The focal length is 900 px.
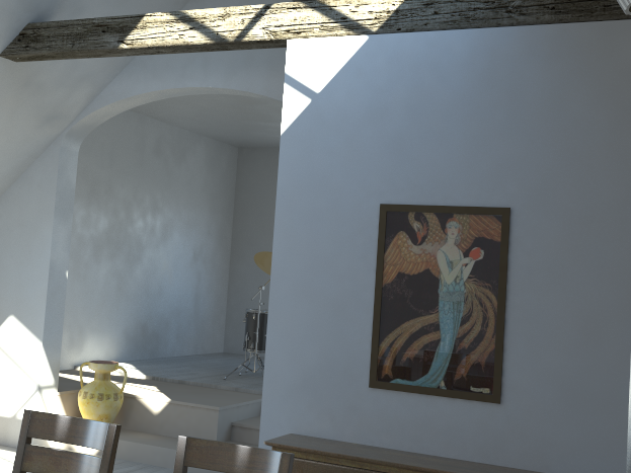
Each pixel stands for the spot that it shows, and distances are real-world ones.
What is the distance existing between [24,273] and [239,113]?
3406 mm

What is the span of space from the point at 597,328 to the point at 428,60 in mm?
1734

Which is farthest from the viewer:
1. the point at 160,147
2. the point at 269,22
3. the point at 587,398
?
the point at 160,147

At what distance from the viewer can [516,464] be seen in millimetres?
4816

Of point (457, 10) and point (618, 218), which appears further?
point (457, 10)

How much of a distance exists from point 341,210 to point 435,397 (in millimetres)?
1188

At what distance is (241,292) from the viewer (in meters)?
12.7

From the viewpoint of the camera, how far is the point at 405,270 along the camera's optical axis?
512 centimetres

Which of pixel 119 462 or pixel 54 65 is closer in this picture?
pixel 54 65

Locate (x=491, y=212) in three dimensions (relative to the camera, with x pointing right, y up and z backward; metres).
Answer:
(0.96, 0.13, -4.95)

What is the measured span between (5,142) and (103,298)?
3142 mm

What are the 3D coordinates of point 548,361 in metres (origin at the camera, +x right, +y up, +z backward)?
(1.21, -0.65, -4.79)

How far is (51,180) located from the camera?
305 inches

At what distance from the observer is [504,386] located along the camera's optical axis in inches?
192

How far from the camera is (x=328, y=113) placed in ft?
17.6

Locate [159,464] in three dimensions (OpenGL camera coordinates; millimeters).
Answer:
(-1289, -1879, -7411)

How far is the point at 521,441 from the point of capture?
190 inches

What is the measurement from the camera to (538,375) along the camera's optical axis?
4.80 m

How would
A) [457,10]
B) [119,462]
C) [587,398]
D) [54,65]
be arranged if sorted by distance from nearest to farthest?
[587,398]
[457,10]
[54,65]
[119,462]

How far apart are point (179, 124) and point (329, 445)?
6.85m

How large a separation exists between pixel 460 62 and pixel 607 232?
123 centimetres

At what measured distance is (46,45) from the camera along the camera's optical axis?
6282 mm
